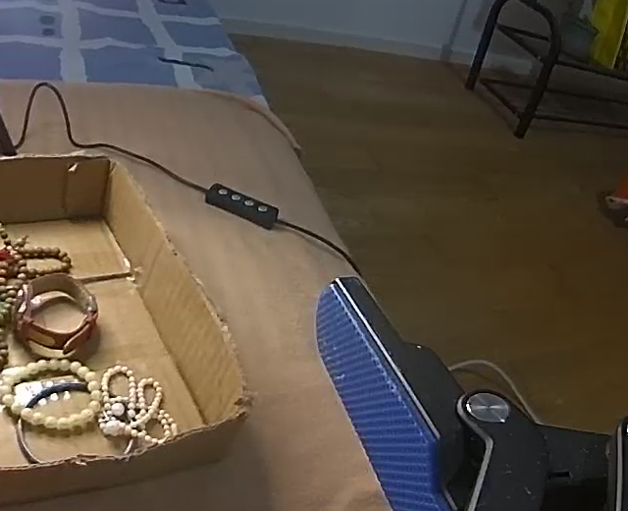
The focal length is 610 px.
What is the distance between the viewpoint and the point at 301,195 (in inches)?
24.37

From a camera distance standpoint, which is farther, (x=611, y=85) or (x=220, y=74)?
(x=611, y=85)

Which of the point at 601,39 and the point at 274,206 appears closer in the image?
the point at 274,206

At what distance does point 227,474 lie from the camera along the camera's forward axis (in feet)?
1.169

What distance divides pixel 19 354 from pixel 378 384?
32.8cm

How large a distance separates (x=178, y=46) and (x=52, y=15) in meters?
0.213

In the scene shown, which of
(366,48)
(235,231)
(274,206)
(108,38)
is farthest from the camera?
(366,48)

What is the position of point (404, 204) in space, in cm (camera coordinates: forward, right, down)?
(133.5, 20.3, -10.4)

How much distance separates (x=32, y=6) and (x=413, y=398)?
3.161 feet

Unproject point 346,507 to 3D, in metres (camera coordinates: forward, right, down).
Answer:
(0.365, 0.030, 0.160)

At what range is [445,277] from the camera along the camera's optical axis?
1.177 meters

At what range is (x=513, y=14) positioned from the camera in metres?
1.959

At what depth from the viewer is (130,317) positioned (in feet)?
1.365

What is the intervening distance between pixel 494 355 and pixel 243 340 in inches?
28.17

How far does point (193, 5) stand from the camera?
102.2cm

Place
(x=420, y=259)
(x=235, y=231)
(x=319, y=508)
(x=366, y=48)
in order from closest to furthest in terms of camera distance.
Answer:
1. (x=319, y=508)
2. (x=235, y=231)
3. (x=420, y=259)
4. (x=366, y=48)

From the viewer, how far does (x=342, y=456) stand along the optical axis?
395 millimetres

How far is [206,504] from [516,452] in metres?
0.290

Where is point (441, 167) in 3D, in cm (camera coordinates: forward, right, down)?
(150.3, 32.6, -20.5)

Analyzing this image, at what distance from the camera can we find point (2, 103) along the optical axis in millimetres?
570

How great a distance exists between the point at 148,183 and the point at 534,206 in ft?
3.886

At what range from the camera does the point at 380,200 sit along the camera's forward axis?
4.327 ft
